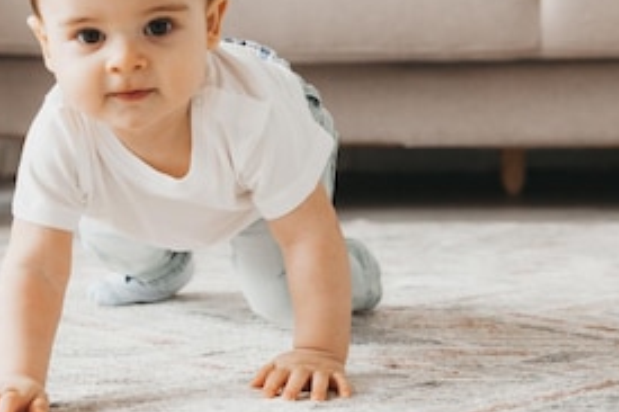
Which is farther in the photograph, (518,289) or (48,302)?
(518,289)

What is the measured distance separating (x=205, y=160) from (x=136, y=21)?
17 centimetres

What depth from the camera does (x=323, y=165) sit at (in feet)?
3.52

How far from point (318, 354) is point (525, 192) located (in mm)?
1684

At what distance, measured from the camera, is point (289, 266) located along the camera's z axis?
3.56ft

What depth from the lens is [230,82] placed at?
3.54 feet

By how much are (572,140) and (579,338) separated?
93 cm

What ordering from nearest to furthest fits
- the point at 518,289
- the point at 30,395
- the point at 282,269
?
the point at 30,395
the point at 282,269
the point at 518,289

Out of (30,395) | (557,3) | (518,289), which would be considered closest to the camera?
(30,395)

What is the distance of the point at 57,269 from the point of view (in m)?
1.03

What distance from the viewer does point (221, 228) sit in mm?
1146

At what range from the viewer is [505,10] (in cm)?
204

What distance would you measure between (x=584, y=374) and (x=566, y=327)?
20 centimetres

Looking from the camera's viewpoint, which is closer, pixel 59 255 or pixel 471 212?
pixel 59 255

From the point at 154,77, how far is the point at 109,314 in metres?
0.49

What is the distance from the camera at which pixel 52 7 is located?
36.4 inches

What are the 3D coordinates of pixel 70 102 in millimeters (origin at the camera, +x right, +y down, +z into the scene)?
(-179, -77, 992)

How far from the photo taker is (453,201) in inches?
98.5

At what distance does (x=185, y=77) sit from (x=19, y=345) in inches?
9.1

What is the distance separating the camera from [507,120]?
6.94 feet

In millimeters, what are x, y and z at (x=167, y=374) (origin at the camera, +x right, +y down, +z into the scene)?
(-114, 136, 1084)

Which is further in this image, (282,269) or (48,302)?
(282,269)

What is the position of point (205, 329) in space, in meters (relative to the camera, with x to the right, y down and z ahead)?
(-0.10, 0.12, 1.29)
